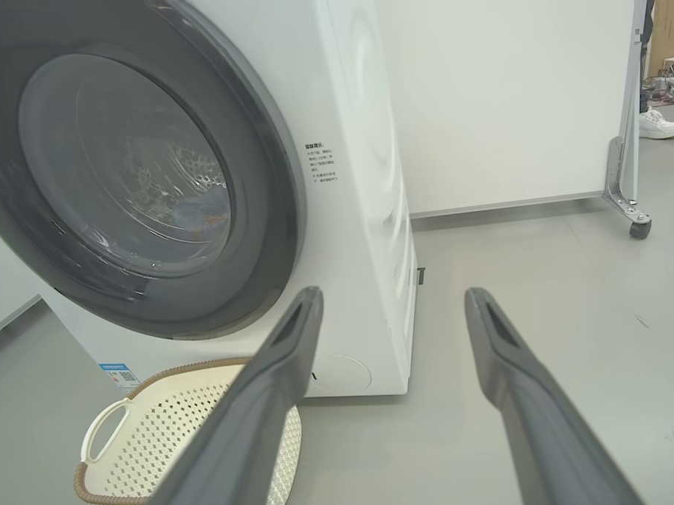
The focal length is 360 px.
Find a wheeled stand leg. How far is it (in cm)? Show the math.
Pixel: (624, 205)
Edges: (608, 153), (638, 238)
Size in the image = sqrt((638 - 608)^2 + (238 - 153)^2) = 90 px
Actual size ≈ 26.1 cm
Distance from the camera = focal length * actual size / size in the image = 360 * 26.1 / 90 = 104.4 cm
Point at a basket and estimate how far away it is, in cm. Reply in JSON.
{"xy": [168, 407], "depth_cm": 64.8}
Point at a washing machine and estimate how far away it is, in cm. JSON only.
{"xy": [162, 131], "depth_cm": 43.7}
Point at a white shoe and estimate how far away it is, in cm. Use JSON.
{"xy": [657, 128], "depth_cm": 155.3}
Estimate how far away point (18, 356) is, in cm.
105.2
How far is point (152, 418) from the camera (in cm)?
62.4
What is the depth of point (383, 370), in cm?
62.5
